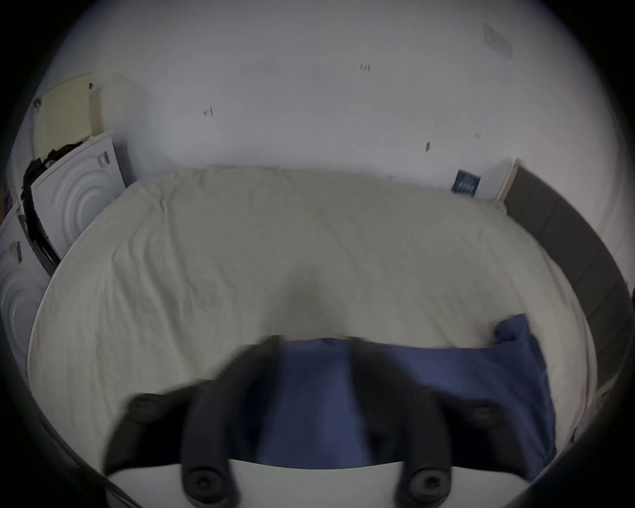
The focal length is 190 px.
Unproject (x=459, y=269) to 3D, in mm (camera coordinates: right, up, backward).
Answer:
(314, -32, -340)

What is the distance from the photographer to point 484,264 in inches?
14.06

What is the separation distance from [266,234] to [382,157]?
654mm

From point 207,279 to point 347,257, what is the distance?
245mm

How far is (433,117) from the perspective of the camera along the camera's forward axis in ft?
1.858

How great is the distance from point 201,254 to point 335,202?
348 mm

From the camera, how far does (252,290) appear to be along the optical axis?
0.269 m

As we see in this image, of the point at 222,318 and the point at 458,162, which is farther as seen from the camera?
the point at 458,162

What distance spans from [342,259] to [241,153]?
0.714 meters

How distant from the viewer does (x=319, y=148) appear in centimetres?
71.1

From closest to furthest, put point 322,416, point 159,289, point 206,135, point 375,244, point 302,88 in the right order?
1. point 322,416
2. point 159,289
3. point 375,244
4. point 302,88
5. point 206,135

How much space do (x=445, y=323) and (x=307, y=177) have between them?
22.92 inches

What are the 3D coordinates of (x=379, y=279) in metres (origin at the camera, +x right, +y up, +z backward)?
(0.105, -0.042, -0.306)

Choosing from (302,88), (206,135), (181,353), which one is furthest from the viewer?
(206,135)

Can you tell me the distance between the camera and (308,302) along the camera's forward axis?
0.871 feet

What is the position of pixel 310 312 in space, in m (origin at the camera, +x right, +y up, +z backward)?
(-0.011, -0.080, -0.253)

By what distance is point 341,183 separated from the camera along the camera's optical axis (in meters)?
0.598

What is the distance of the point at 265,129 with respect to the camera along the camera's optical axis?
25.69 inches

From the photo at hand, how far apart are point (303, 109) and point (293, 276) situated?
68.0 cm

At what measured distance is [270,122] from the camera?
0.632m

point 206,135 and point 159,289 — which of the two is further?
point 206,135

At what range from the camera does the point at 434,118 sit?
0.568 meters

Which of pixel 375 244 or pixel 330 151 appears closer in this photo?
pixel 375 244
